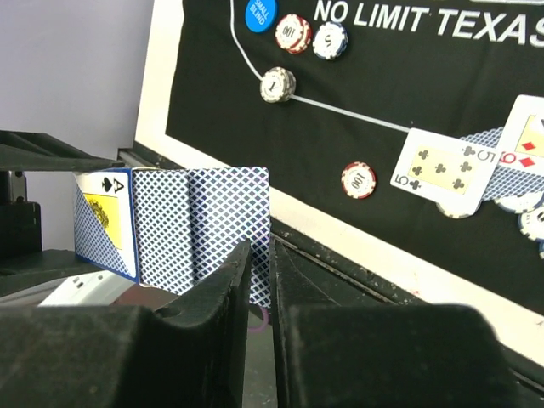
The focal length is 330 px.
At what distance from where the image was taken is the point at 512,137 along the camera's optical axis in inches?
11.57

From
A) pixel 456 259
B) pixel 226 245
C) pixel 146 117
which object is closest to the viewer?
pixel 226 245

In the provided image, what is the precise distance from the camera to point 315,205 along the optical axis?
16.77 inches

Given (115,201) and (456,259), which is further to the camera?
(456,259)

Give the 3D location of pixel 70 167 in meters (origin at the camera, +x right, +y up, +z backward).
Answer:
(-0.129, 0.024, -0.210)

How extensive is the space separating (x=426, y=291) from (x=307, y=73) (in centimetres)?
28.9

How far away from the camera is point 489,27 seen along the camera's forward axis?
0.297m

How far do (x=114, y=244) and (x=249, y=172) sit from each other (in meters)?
0.108

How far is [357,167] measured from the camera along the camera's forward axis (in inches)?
14.99

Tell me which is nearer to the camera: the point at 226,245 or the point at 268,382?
the point at 226,245

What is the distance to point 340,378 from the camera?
0.030m

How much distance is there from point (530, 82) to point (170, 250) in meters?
0.323

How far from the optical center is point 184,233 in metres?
0.163

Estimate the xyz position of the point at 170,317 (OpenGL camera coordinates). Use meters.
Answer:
(-0.022, -0.024, -0.071)

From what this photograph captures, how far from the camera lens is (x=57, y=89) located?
1.827 feet

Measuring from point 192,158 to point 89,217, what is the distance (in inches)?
13.90

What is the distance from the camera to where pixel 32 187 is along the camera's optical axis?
59.3 centimetres

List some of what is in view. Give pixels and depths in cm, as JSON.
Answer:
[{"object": "blue-backed playing card", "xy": [225, 221], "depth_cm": 15.6}, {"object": "round blue button", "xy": [261, 12], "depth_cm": 43.7}]
